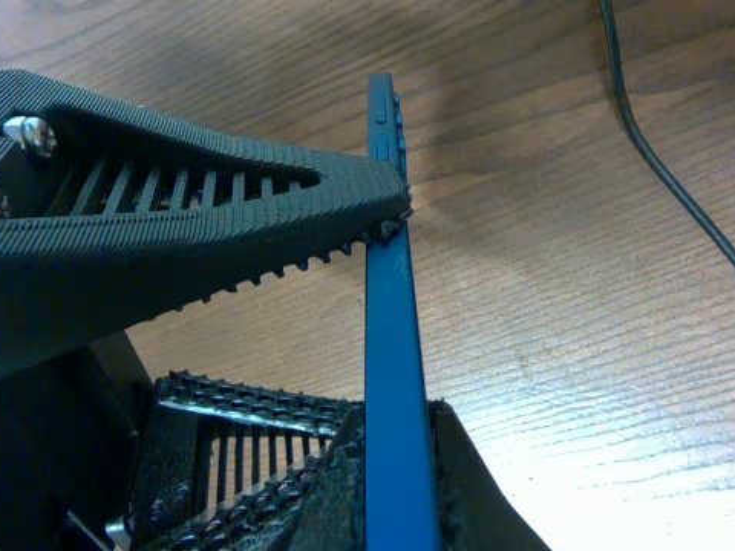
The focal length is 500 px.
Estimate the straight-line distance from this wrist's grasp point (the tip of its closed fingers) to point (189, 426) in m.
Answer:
0.079

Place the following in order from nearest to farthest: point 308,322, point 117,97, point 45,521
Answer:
point 45,521 < point 308,322 < point 117,97

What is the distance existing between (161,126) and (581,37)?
0.220 m

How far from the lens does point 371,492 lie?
0.064 metres

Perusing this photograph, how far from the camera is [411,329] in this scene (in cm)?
8.1

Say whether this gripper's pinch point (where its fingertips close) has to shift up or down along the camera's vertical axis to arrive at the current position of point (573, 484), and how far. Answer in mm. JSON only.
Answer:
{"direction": "down", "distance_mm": 64}

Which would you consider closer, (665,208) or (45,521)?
(45,521)

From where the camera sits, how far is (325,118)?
28.1 cm

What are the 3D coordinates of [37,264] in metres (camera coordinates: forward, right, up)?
(0.062, -0.040, 0.001)

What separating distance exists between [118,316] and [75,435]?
0.202 feet

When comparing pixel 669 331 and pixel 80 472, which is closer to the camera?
pixel 80 472

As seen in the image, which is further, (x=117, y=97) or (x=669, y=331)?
(x=117, y=97)

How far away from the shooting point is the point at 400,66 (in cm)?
26.7

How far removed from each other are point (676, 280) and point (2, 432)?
241 millimetres

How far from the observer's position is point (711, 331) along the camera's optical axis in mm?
211

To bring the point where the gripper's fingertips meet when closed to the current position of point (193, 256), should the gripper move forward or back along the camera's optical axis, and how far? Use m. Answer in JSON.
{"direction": "back", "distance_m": 0.023}

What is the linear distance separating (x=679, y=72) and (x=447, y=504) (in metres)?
0.238

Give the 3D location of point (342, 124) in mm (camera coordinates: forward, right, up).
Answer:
(278, -14, 84)

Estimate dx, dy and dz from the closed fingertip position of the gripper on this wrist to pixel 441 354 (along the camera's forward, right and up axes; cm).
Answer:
(15.8, 3.4, -0.6)

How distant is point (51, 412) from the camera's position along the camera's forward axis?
0.107 m

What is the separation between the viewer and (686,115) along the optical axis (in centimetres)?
21.8

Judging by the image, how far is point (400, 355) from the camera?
7.8 cm

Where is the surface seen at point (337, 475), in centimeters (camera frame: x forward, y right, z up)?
(7.3, -0.4, -2.9)

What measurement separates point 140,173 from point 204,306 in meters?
0.222

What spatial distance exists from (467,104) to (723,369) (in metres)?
0.172

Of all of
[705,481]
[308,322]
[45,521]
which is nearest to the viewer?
[45,521]

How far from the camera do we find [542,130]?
0.787 feet
